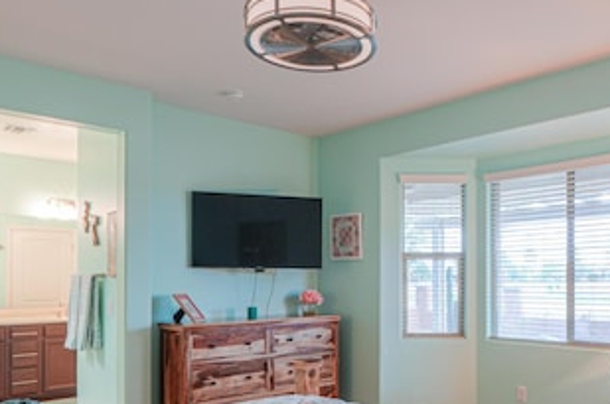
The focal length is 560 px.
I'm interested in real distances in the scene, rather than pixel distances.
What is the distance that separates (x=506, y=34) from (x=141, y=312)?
3119 millimetres

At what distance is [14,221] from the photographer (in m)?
6.95

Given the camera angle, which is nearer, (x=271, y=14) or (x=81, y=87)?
(x=271, y=14)

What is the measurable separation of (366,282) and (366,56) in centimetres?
288

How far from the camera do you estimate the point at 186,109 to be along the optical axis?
4.92m

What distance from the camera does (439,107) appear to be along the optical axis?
4495 millimetres

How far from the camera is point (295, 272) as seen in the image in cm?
535

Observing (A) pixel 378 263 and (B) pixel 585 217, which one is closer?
(B) pixel 585 217

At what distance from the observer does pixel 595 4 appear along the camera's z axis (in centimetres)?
274

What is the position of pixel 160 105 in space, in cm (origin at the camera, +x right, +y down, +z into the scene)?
(-107, -72, 478)

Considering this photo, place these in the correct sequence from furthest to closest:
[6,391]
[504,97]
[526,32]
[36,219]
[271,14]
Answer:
[36,219], [6,391], [504,97], [526,32], [271,14]

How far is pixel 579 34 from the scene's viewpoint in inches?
121

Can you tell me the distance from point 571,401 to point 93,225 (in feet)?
13.3

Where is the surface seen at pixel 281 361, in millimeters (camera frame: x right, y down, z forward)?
(-169, 1316, 4555)

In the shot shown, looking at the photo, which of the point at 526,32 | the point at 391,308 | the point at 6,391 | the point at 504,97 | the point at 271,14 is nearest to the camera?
the point at 271,14

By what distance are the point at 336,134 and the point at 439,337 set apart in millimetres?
2140

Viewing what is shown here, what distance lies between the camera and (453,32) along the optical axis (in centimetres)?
318

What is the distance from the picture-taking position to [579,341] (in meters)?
3.91

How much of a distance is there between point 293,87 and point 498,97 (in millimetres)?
1495

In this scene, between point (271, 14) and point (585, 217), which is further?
point (585, 217)

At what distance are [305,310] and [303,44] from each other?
327cm

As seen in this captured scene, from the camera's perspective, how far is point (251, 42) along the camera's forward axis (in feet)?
7.83

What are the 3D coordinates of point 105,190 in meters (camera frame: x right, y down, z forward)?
(-1.49, -0.06, 4.75)
